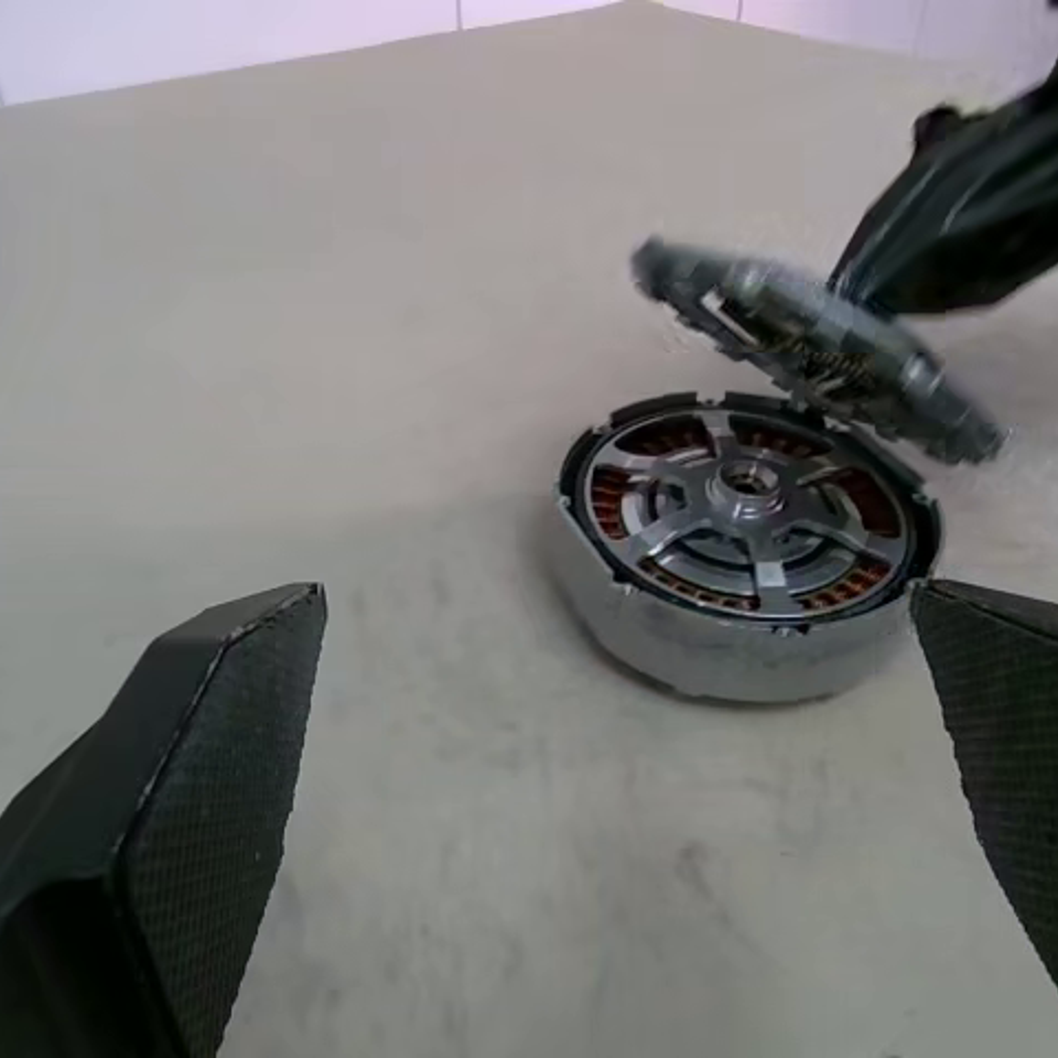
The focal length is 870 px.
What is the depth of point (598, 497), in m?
0.190
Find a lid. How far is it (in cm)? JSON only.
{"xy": [814, 349], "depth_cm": 16.4}
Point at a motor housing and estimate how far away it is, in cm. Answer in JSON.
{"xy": [715, 655], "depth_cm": 16.5}
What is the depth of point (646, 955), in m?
0.137
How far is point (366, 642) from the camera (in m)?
0.188
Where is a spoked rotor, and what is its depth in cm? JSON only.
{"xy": [757, 488], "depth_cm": 19.0}
